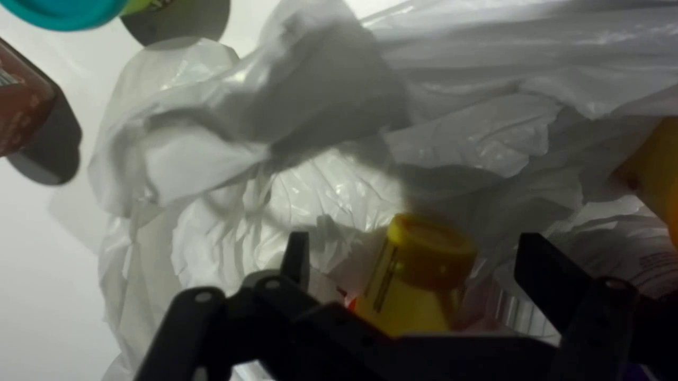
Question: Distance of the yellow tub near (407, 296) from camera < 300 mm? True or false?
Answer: true

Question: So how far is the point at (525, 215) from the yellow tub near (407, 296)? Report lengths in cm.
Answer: 6.3 cm

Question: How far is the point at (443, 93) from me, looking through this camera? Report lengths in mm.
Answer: 152 mm

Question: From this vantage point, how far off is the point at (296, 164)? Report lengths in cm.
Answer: 17.5 cm

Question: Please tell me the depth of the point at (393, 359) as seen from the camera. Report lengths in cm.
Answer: 7.8 cm

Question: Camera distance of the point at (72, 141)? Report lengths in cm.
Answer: 19.9 cm

